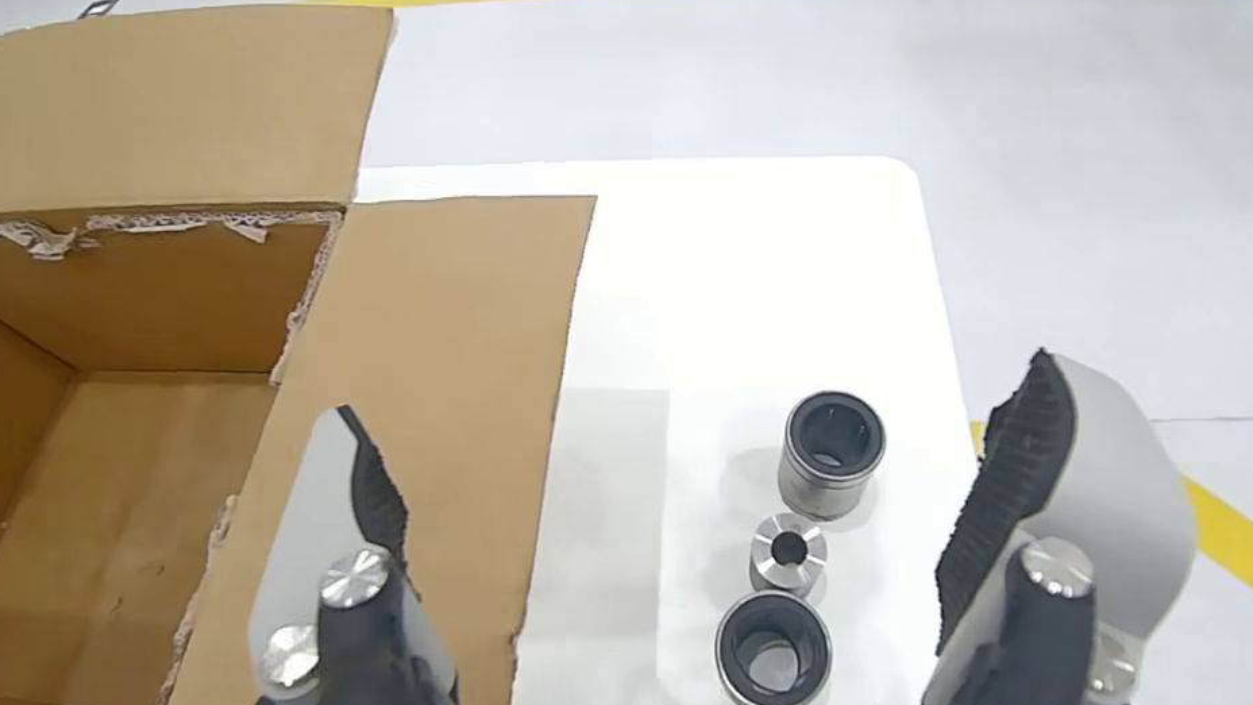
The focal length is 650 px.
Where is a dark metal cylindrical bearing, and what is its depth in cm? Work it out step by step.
Location: (831, 449)
Opposite edges: (783, 448), (878, 464)
Apparent span = sqrt((878 - 783)^2 + (464 - 448)^2) = 96 px
Real span: about 4.8 cm
Depth = focal length * real span / apparent span = 650 * 4.8 / 96 = 32.5 cm
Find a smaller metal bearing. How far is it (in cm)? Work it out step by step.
Location: (789, 547)
Opposite edges: (751, 547), (825, 559)
Apparent span = sqrt((825 - 751)^2 + (559 - 547)^2) = 75 px
Real span: about 3.7 cm
Depth = focal length * real span / apparent span = 650 * 3.7 / 75 = 32.1 cm
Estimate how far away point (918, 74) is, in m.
1.544
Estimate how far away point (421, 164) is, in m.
1.476
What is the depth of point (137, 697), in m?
0.334
